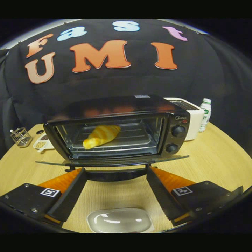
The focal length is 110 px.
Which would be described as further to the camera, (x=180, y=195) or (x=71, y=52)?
(x=71, y=52)

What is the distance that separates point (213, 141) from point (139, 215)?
0.508m

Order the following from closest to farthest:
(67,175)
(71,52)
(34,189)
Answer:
(34,189), (67,175), (71,52)

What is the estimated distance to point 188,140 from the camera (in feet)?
1.498

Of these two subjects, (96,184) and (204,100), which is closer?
(96,184)

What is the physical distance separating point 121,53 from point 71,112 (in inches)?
21.49

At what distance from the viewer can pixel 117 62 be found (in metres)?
0.603

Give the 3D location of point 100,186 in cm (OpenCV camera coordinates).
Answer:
(-6.8, 18.9, 26.5)

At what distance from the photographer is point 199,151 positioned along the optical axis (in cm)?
38.8

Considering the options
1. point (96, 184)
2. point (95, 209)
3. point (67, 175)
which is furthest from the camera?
point (96, 184)

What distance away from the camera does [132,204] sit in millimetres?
209

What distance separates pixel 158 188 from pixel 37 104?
3.304ft

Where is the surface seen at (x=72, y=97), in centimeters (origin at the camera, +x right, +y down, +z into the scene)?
(-36.6, -23.3, 71.5)

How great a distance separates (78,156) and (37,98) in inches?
29.01

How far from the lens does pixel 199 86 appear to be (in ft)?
2.265

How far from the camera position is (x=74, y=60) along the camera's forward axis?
1.855 feet

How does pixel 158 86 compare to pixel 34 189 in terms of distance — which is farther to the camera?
pixel 158 86

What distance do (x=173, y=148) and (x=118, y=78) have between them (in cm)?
58.0

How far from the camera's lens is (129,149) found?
348 millimetres

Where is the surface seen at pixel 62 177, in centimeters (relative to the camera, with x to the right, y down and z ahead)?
(-7.3, 6.8, 10.6)

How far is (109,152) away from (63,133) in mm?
158

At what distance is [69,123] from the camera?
0.250 m

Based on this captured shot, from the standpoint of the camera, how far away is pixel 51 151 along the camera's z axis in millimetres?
423
